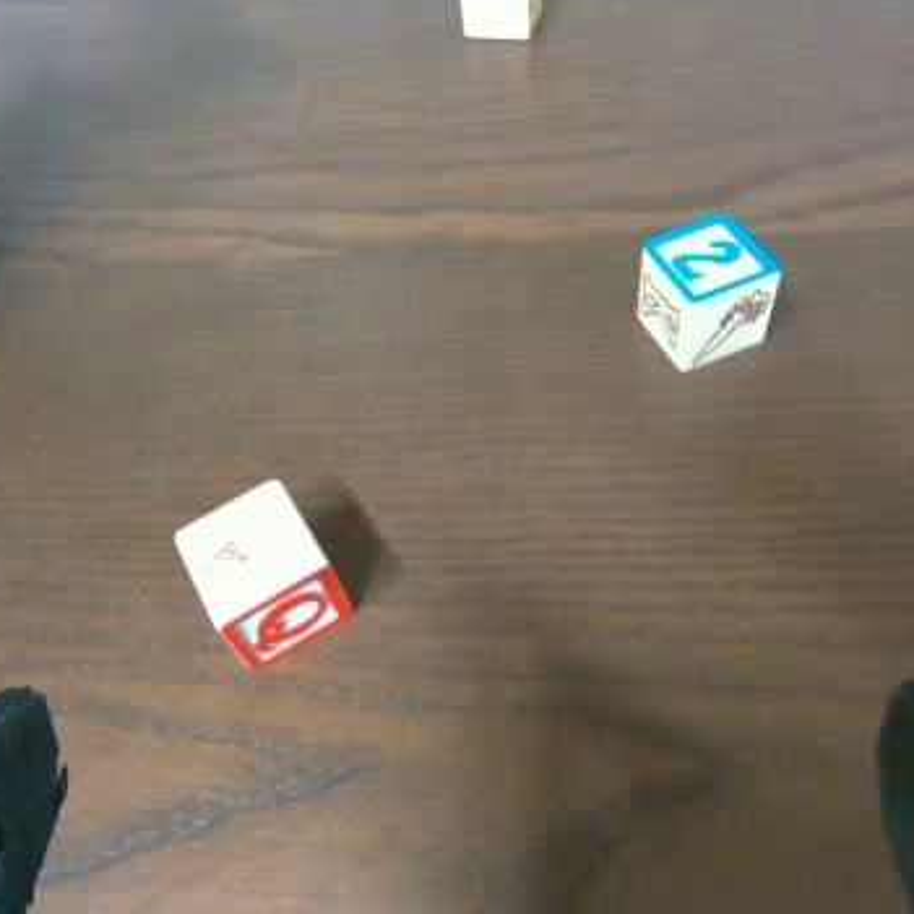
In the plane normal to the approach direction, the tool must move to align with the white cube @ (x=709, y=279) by 2.8 inches to the right and 0.5 inches up.
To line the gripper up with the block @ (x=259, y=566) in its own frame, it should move 1.9 inches to the left and 1.6 inches down.
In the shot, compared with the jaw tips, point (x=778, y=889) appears lower.
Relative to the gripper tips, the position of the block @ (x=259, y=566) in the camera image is higher.
